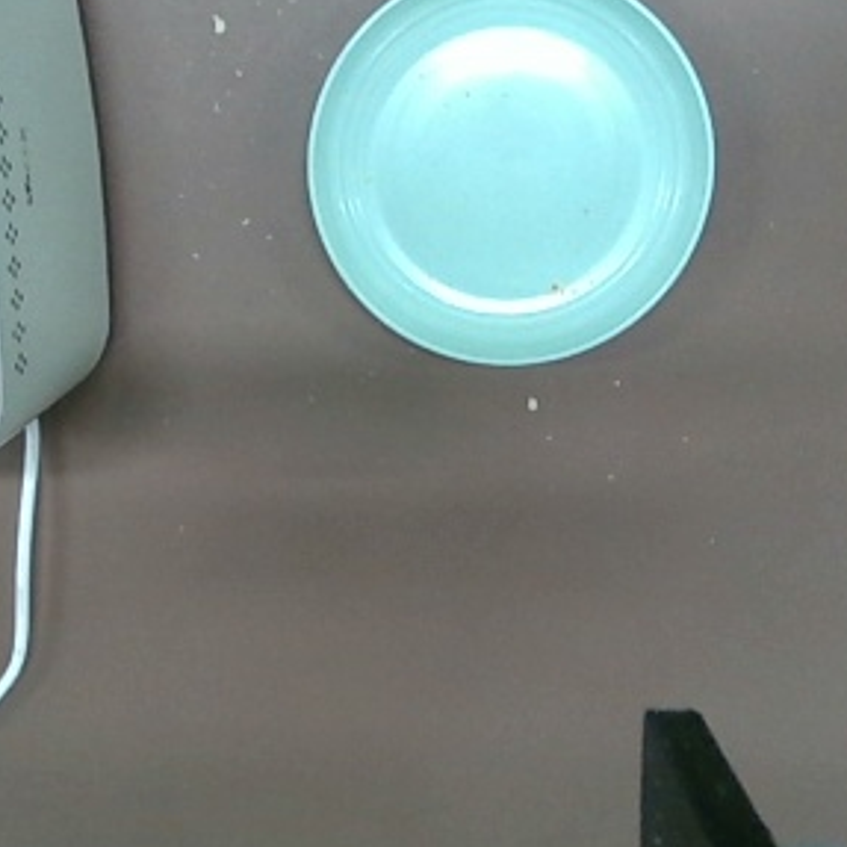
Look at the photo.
<question>After a left-right mirror of this image, would the beige toaster sit in the right or left half?</question>
<answer>right</answer>
<question>Does the beige toaster lie within pixel columns width / 2 to width?</question>
<answer>no</answer>
